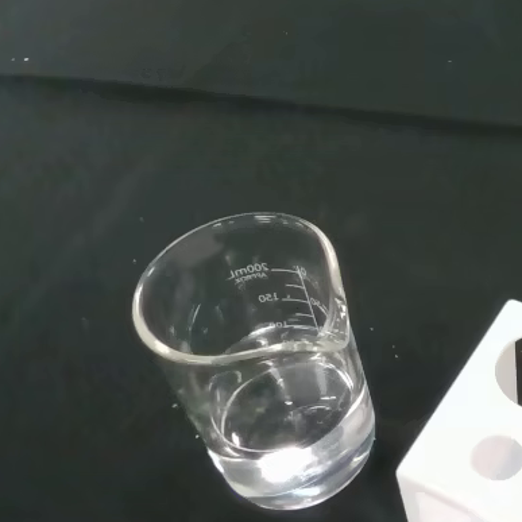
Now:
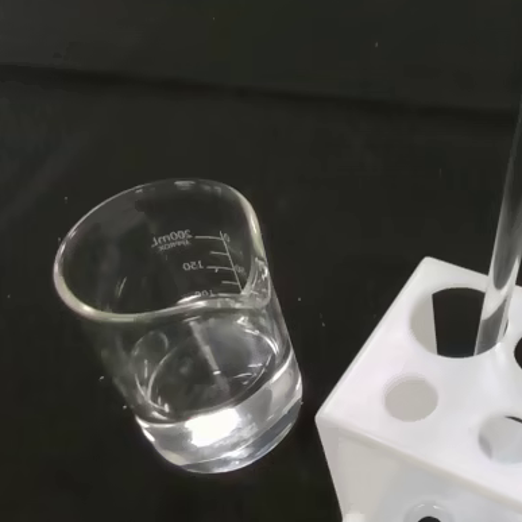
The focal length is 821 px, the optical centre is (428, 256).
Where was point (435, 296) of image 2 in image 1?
[517, 343]
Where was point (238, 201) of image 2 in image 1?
[317, 237]
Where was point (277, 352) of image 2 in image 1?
[351, 387]
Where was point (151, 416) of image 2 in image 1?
[224, 451]
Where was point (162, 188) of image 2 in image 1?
[241, 221]
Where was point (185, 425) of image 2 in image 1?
[258, 462]
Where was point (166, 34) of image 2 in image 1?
[242, 51]
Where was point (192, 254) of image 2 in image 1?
[267, 286]
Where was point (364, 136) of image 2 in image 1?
[439, 158]
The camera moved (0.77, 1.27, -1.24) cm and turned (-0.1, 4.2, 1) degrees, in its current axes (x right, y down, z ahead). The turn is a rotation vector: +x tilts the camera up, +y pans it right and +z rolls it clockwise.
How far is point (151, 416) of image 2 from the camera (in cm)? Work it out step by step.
Same point in image 1: (224, 451)
Lens distortion: small
With the camera's turn undone = (224, 451) rotated by (0.1, -4.2, -1) degrees = (162, 458)
Parallax in y = 458 − 416 = 42 px
Pixels from centre = 458 − 256 = 202 px
Depth = (focal length × move down − pixels from centre × move ahead) / parallax = (821 × 1.27 − 202 × (-1.24)) / 42 = (1042.67 − (-250.48)) / 42 = 1293.15 / 42 = 30.8 cm
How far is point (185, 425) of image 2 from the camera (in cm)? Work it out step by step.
Same point in image 1: (258, 462)
Lens distortion: small
With the camera's turn undone = (258, 462) rotated by (0.1, -4.2, -1) degrees = (198, 468)
Parallax in y = 468 − 425 = 43 px
Pixels from centre = 468 − 256 = 212 px
Depth = (focal length × move down − pixels from centre × move ahead) / parallax = (821 × 1.27 − 212 × (-1.24)) / 43 = (1042.67 − (-262.88)) / 43 = 1305.55 / 43 = 30.4 cm
